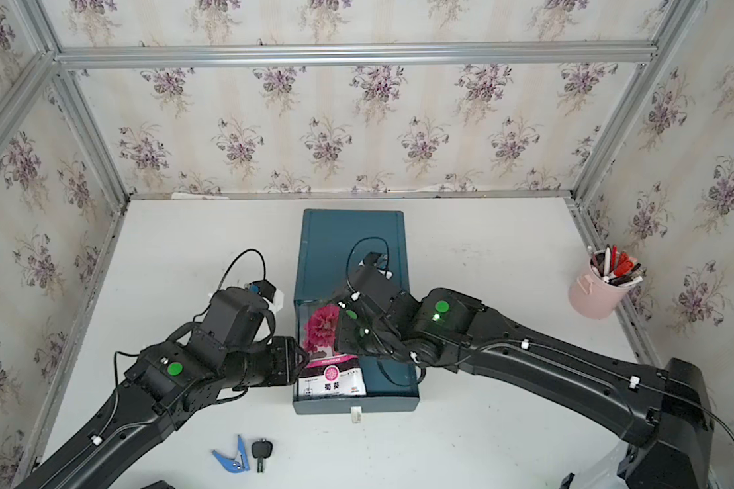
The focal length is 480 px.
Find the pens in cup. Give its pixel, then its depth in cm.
(615, 268), 96.9 cm
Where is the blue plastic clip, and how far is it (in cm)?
(239, 464), 80.1 cm
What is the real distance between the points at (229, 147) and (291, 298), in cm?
53.2
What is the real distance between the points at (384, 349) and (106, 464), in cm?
31.3
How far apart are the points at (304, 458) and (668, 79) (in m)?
1.011
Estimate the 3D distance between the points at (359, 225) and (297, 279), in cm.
15.7
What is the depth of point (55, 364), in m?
0.977
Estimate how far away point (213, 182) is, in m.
1.231
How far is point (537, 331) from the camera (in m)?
0.498
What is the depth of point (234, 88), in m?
1.043
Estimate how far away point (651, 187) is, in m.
1.022
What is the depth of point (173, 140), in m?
1.135
